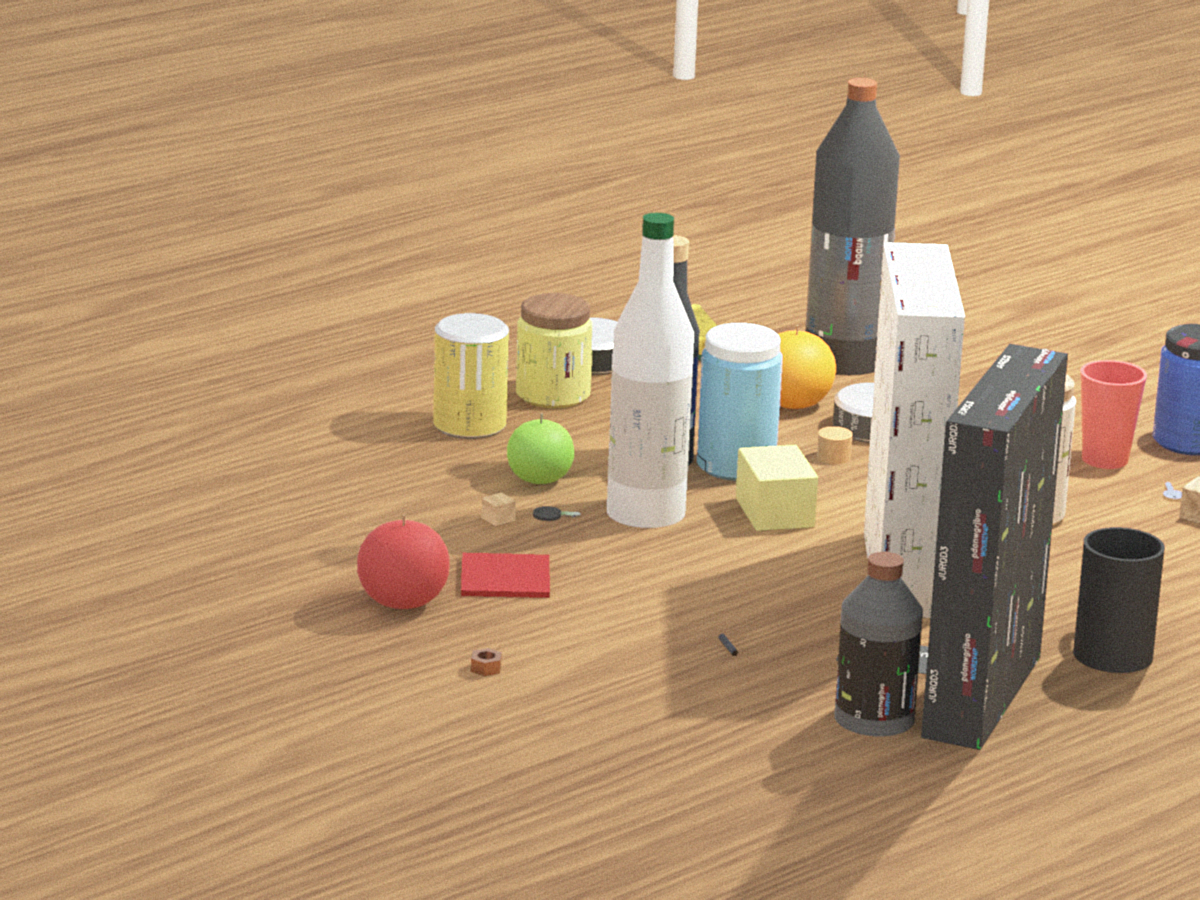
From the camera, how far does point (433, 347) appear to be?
3858 mm

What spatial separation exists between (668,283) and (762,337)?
0.609 ft

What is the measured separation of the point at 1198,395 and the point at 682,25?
1320mm

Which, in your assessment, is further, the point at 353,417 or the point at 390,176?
the point at 390,176

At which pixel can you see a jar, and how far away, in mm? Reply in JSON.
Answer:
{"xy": [737, 395], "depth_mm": 3516}

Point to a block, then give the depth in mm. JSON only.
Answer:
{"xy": [498, 509], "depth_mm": 3432}

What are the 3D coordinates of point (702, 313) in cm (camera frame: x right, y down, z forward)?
(11.1, -14.8, 390.7)

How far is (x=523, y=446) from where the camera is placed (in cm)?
350.4

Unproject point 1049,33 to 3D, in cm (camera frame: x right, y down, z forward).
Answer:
(62.7, -58.1, 502.3)

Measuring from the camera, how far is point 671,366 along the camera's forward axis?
3.39 m

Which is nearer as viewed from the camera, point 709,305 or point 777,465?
point 777,465

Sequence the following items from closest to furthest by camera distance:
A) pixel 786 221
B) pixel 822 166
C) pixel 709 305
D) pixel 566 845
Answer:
1. pixel 566 845
2. pixel 822 166
3. pixel 709 305
4. pixel 786 221

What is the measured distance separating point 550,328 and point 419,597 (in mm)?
520

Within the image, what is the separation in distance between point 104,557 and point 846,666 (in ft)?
2.40

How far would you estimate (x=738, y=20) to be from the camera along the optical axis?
16.503ft

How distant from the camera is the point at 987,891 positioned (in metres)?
2.84

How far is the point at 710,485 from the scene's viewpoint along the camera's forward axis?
354.6 centimetres

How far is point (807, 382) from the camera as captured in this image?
369.2cm

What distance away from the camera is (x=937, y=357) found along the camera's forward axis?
10.450 feet
